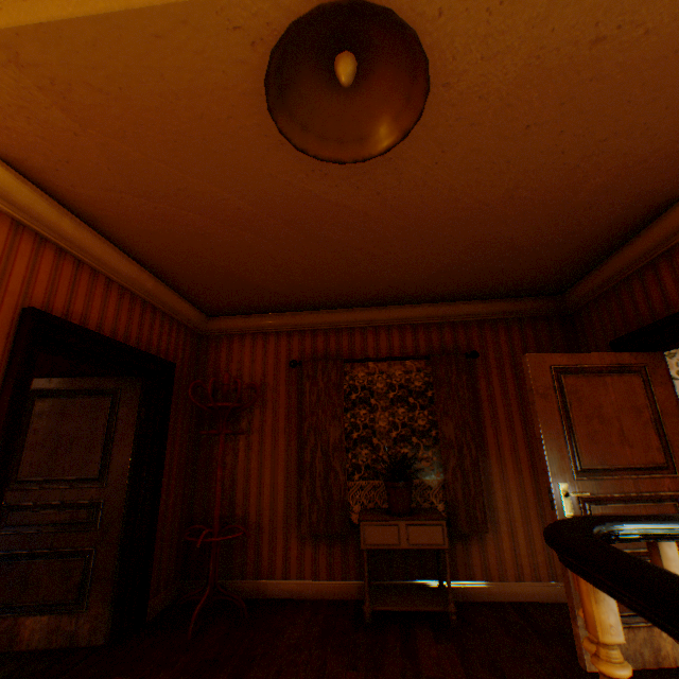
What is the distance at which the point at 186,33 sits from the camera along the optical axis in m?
1.43

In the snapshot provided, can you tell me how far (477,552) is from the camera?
3.54 metres

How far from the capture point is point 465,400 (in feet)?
12.7

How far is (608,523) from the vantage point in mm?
1130

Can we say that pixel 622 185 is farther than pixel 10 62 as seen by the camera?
Yes

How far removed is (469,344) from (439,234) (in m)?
1.77

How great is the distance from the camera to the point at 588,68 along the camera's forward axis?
1605 mm

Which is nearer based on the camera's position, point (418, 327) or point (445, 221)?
point (445, 221)

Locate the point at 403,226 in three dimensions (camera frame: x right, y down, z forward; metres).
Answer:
(0.52, -0.91, 2.75)

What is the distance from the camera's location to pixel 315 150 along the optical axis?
123 centimetres

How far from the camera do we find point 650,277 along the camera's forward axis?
116 inches

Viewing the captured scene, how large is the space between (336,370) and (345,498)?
1.42m

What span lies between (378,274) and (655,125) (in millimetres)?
2177

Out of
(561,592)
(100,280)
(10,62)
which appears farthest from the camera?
(561,592)

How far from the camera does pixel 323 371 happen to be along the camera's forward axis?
4.13 meters

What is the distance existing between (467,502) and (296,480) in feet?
6.17

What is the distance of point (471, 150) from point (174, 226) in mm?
2197

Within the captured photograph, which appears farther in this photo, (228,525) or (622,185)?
(228,525)

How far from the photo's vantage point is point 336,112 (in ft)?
3.95

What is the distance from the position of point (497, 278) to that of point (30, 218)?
158 inches

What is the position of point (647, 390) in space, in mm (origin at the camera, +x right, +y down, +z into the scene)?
(2670, 446, 2941)

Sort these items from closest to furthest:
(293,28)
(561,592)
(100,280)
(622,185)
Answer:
1. (293,28)
2. (622,185)
3. (100,280)
4. (561,592)

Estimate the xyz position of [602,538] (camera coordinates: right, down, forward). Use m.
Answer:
(0.88, 0.66, 1.13)
